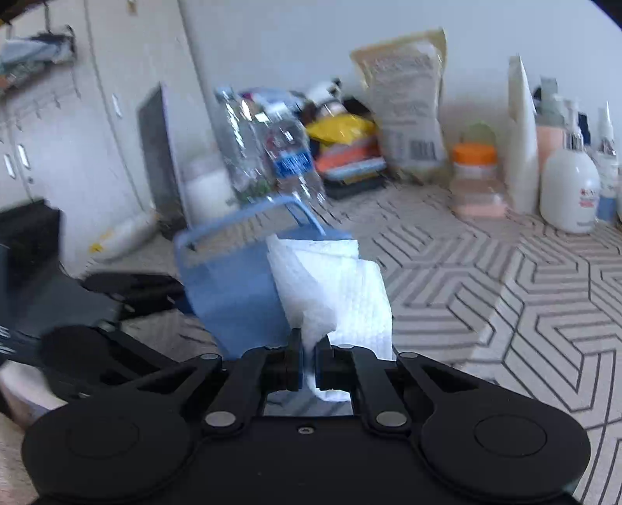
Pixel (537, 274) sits 0.19 m from the camera.
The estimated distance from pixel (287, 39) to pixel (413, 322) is 0.71 m.
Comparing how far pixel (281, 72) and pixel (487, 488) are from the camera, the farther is pixel (281, 72).
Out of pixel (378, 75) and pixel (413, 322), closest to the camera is pixel (413, 322).
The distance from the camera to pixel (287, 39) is 0.54 m.
